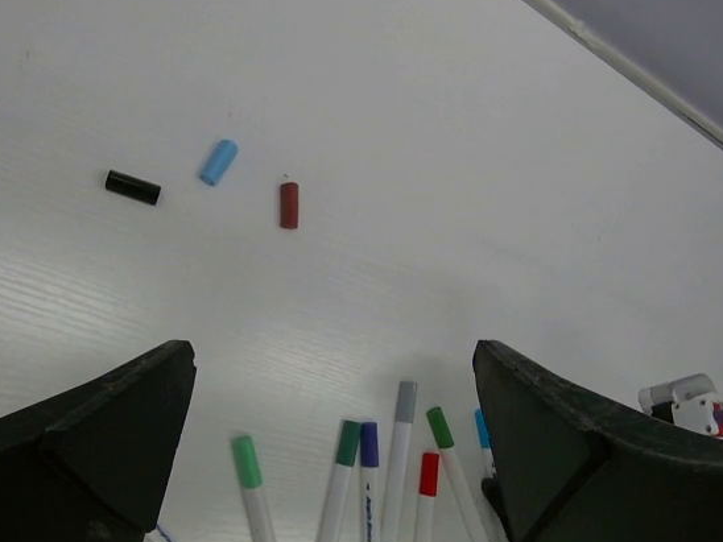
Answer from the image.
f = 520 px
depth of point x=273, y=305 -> It's roughly 34.4 cm from the lens.
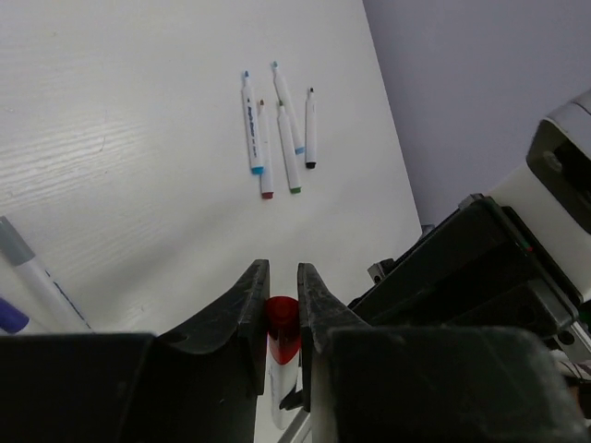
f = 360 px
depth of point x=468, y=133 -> It's roughly 67.6 cm from the lens.
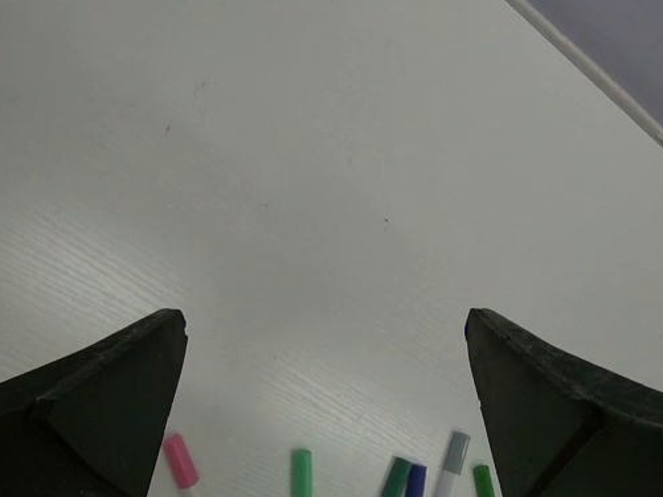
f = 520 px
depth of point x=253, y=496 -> It's roughly 32.6 cm from the lens.
